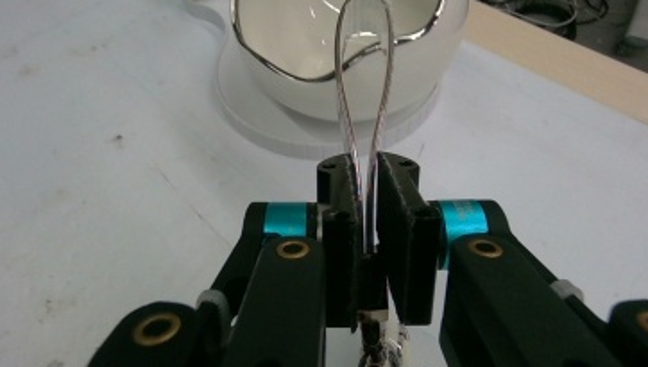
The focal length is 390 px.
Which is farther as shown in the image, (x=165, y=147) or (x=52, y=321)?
(x=165, y=147)

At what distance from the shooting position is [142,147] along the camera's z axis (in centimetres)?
26.4

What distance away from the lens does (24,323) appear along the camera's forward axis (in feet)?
0.665

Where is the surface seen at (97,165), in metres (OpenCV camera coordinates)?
(-0.151, -0.012, 0.257)

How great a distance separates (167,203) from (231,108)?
0.075 metres

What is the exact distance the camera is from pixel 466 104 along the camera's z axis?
271 millimetres

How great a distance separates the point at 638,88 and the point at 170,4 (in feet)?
1.311

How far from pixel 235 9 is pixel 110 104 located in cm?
13.6

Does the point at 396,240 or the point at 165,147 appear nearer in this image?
the point at 396,240

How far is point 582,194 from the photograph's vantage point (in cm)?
22.8

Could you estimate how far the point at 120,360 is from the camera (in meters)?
0.050

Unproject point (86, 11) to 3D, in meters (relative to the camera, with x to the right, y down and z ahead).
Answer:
(-0.224, -0.162, 0.359)

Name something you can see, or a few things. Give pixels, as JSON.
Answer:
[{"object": "clear plastic spoon", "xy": [366, 67]}]

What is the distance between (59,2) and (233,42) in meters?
0.211

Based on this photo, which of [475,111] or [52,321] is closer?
[52,321]

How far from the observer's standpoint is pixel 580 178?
0.234 m

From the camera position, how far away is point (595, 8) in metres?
1.320

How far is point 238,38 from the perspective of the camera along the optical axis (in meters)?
0.213
